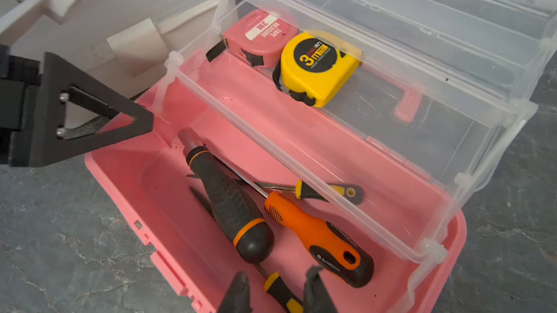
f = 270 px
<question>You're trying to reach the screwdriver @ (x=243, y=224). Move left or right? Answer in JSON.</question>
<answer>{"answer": "left"}</answer>
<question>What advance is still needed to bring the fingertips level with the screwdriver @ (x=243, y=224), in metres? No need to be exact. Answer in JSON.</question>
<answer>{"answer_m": 0.11}</answer>
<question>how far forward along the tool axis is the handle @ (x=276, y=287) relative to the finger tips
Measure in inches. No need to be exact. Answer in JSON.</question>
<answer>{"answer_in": 3}</answer>
